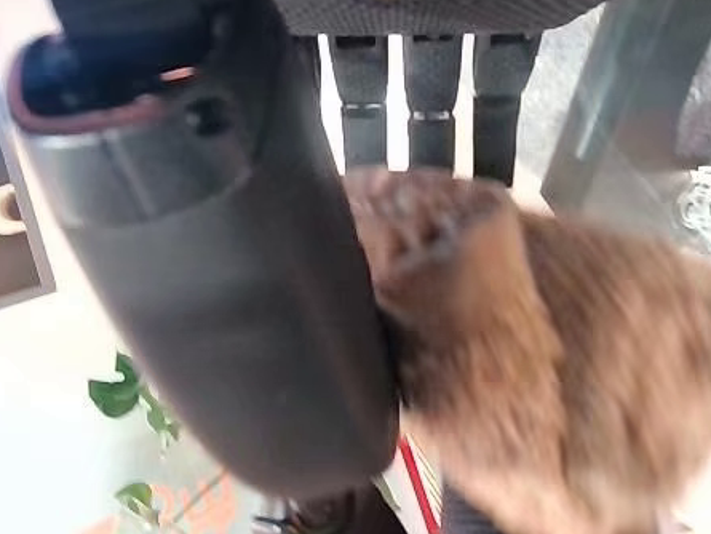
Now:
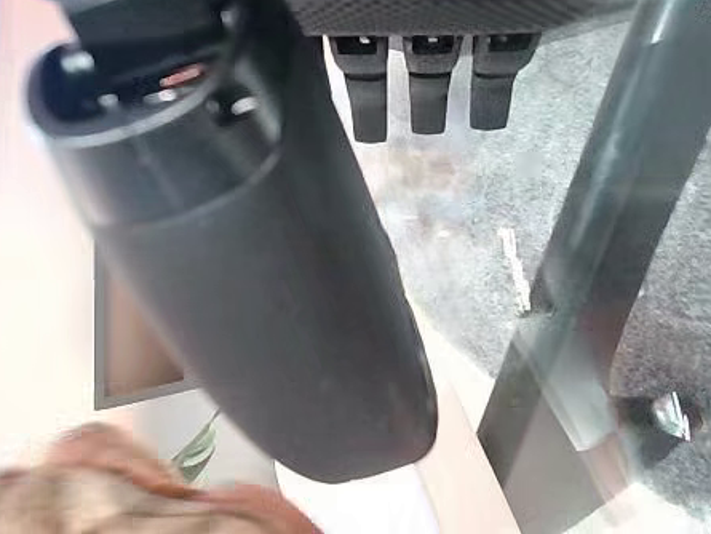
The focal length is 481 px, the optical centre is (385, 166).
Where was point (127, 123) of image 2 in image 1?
moved
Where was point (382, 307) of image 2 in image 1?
on the gripper
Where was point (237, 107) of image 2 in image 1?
moved
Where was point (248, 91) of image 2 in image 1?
moved
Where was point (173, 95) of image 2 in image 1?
moved
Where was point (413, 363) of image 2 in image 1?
on the gripper
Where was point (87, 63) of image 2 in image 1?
on the gripper
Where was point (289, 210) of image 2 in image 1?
on the gripper
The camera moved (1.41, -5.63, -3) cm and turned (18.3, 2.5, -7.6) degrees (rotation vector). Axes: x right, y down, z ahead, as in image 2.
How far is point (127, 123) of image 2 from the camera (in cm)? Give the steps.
In image 1: it moved, so can't triangulate
Depth ≈ 6.1 cm
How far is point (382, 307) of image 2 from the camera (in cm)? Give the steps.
In image 1: it moves with the camera, so can't triangulate
Depth ≈ 9.9 cm
